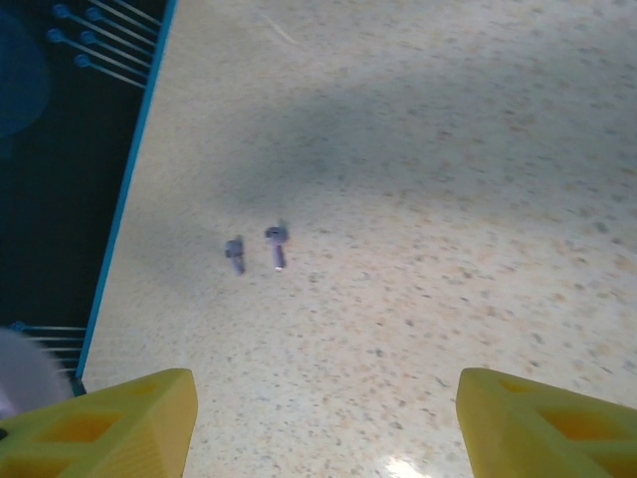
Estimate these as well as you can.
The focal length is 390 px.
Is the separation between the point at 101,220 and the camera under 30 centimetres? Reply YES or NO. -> NO
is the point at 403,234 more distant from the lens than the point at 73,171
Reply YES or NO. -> NO
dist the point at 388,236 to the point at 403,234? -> 1.0 centimetres
